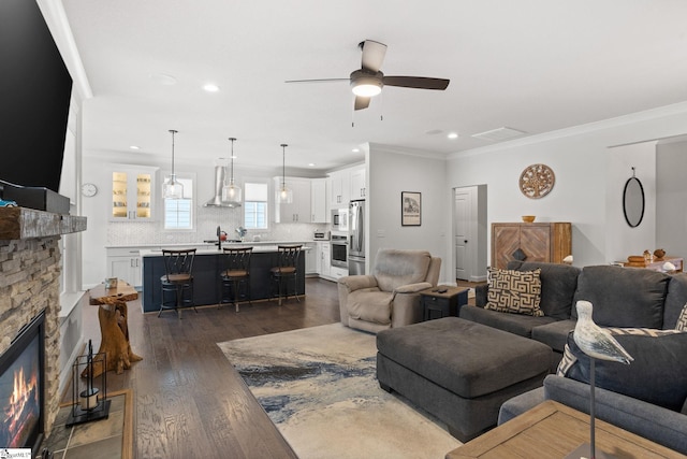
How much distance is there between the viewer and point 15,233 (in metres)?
1.12

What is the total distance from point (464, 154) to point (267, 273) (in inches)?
172

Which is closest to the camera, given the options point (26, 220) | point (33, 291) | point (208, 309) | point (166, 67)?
point (26, 220)

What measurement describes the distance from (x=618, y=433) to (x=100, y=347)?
3.93 metres

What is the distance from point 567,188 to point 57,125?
242 inches

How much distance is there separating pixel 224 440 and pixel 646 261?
5.46 m

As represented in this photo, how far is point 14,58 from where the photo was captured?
5.15ft

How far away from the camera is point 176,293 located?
5.57m

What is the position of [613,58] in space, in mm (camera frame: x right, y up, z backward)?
(2323, 1468, -3121)

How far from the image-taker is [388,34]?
2.72m

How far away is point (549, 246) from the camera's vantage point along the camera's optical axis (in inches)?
209

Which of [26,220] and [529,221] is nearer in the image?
[26,220]

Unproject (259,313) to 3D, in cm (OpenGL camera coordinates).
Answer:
(-126, -125, -541)

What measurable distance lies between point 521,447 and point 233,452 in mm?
1634

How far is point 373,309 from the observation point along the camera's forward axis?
4230mm

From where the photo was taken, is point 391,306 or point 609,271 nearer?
point 609,271

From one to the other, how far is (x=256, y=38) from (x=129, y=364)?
3.09 metres

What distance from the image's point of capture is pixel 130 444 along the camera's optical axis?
7.09 feet

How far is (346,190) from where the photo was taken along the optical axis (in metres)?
8.15

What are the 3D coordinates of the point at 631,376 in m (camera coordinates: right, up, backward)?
(1.09, -0.56, -1.37)

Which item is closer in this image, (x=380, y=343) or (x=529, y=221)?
(x=380, y=343)

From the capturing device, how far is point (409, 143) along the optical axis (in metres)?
6.40

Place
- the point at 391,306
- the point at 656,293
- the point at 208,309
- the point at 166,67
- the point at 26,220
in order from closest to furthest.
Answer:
the point at 26,220
the point at 656,293
the point at 166,67
the point at 391,306
the point at 208,309
